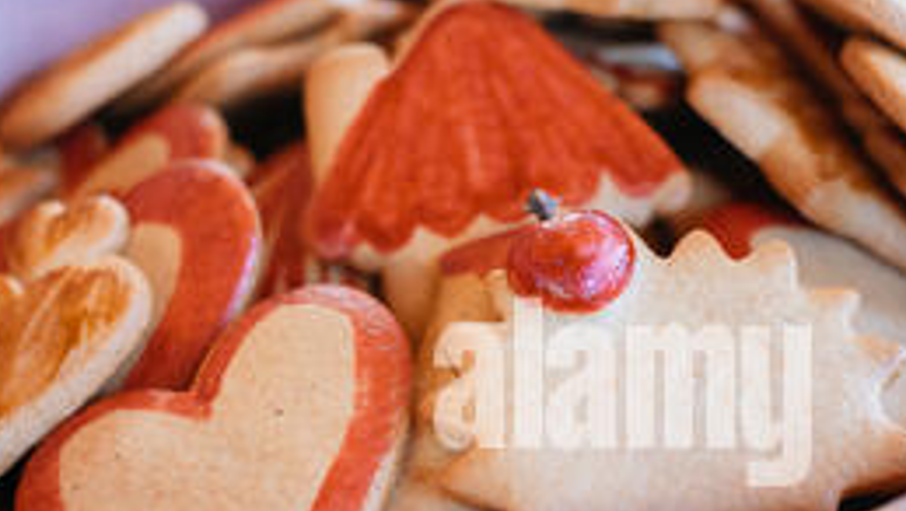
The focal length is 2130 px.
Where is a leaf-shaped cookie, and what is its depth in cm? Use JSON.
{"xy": [669, 400], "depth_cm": 37.2}
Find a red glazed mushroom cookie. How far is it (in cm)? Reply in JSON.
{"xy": [466, 145], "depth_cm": 42.6}
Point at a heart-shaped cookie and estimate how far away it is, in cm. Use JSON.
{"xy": [232, 474], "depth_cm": 37.5}
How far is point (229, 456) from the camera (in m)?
0.377
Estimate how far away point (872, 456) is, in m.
0.374
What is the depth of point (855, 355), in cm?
37.9
